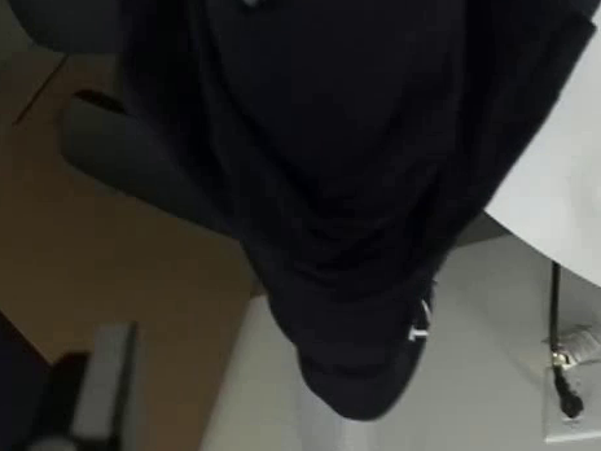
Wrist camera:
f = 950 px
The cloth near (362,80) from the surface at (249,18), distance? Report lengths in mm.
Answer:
roughly 36 millimeters
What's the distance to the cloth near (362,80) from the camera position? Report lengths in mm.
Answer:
roughly 271 millimeters
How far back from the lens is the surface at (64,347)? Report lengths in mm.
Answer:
roughly 1236 millimeters
